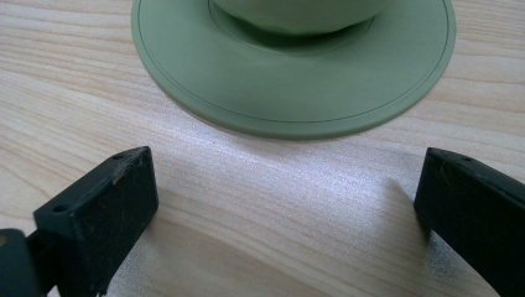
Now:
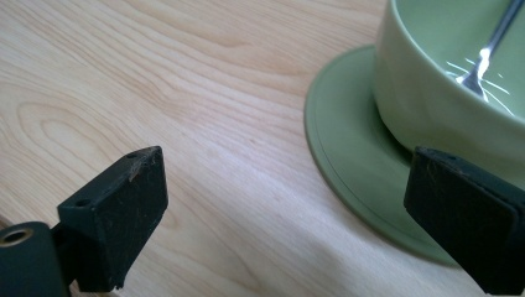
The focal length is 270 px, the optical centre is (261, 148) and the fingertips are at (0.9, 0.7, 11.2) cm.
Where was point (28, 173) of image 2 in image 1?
out of view
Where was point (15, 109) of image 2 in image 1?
out of view
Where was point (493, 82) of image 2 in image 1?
out of view
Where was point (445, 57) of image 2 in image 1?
out of view
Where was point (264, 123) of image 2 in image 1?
[84, 38]
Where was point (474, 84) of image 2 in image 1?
out of view
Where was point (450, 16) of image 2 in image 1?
out of view
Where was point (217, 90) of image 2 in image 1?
[24, 15]
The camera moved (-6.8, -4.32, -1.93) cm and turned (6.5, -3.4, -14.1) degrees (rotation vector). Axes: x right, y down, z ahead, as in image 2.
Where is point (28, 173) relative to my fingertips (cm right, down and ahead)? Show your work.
Same point in image 1: out of view, so can't triangulate
Estimated depth: about 13.8 cm
Right of the camera: about -12.1 cm
Down from the camera: about 1.3 cm
From the fingertips = (right, down, depth) - fingertips = (-12.1, 1.3, 13.8) - (0.9, 0.7, 11.2) = (-13.0, 0.6, 2.6) cm
Would closing now pinch that exact spot? no
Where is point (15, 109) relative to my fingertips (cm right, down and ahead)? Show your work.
Same point in image 1: out of view, so can't triangulate
Estimated depth: about 15.9 cm
Right of the camera: about -14.7 cm
Down from the camera: about -2.3 cm
From the fingertips = (right, down, depth) - fingertips = (-14.7, -2.3, 15.9) - (0.9, 0.7, 11.2) = (-15.6, -3.0, 4.7) cm
Would closing now pinch that exact spot? no
